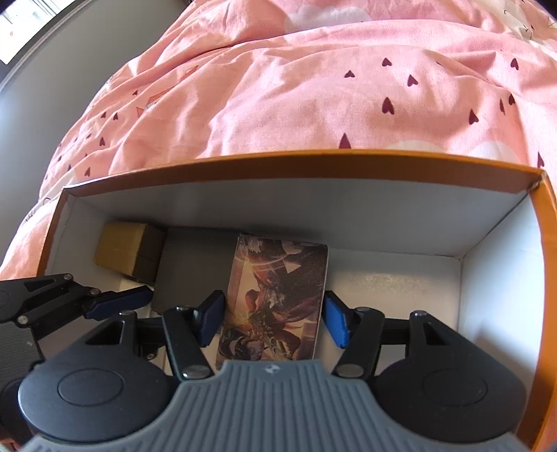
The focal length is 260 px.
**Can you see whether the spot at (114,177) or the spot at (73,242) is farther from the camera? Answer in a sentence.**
For the spot at (114,177) versus the spot at (73,242), the deeper object is the spot at (73,242).

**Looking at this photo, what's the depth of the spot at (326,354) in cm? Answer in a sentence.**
From the viewpoint of this photo, the spot at (326,354) is 15.7 centimetres away.

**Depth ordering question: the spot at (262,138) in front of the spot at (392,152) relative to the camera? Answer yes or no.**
no

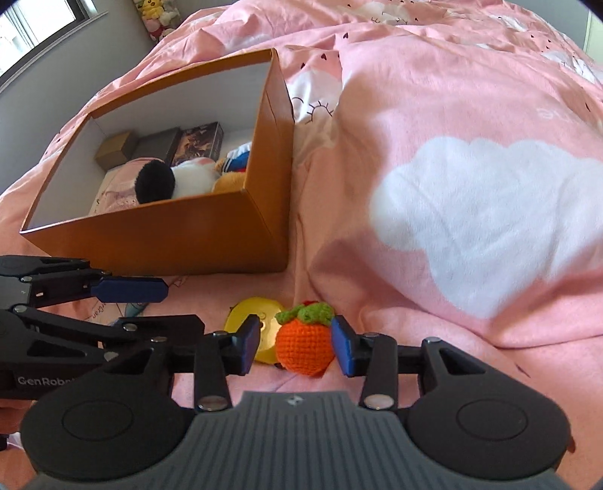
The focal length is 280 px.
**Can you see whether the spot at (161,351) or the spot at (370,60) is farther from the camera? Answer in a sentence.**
For the spot at (161,351) versus the spot at (370,60), the deeper object is the spot at (370,60).

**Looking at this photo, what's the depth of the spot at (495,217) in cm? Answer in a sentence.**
From the viewpoint of this photo, the spot at (495,217) is 12.3 centimetres away.

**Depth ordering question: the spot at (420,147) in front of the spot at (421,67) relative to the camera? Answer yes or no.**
yes

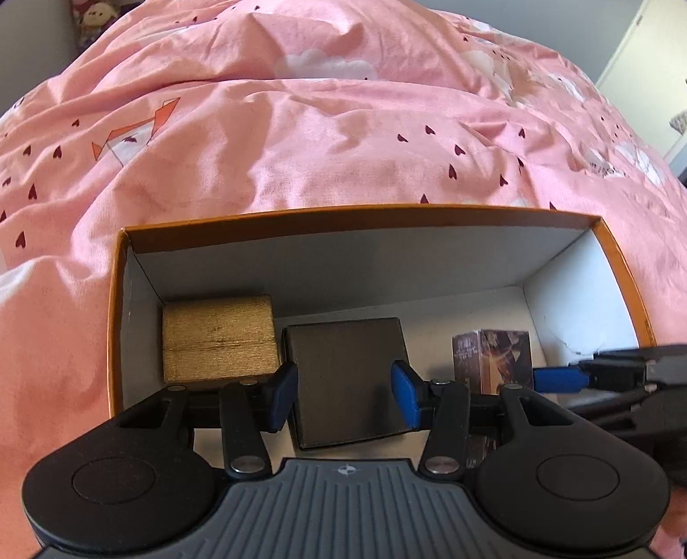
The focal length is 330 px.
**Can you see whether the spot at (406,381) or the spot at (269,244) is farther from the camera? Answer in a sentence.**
For the spot at (406,381) versus the spot at (269,244), the deeper object is the spot at (269,244).

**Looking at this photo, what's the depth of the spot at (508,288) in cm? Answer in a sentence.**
From the viewpoint of this photo, the spot at (508,288) is 28.1 centimetres away.

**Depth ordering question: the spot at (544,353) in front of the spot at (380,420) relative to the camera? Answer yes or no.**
no

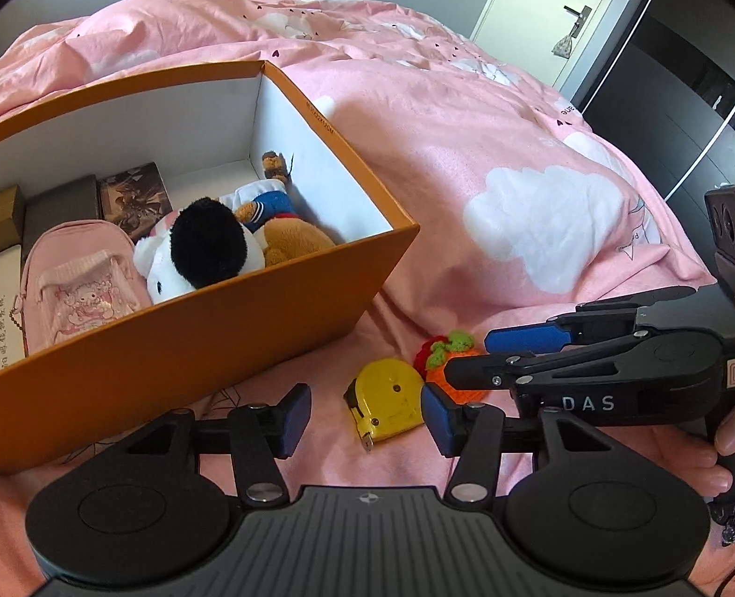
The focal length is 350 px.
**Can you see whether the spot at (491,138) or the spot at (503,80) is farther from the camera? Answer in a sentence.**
For the spot at (491,138) versus the spot at (503,80), the deeper object is the spot at (503,80).

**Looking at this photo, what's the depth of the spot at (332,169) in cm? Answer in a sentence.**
From the viewpoint of this photo, the spot at (332,169) is 21.5 centimetres away.

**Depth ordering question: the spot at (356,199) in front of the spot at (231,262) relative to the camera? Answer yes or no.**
no

